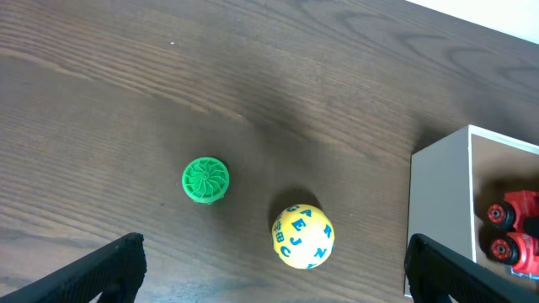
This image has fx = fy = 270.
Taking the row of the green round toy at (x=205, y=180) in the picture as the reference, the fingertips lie below it.
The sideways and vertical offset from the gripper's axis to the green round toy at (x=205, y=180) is 7 centimeters left and 9 centimeters down.
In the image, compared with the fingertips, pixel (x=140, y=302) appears lower.
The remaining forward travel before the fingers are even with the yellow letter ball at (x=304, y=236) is 13 centimeters.
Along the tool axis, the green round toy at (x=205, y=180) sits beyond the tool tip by 19 centimeters.
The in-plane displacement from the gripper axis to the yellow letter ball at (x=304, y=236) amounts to 3 centimeters right and 12 centimeters down.
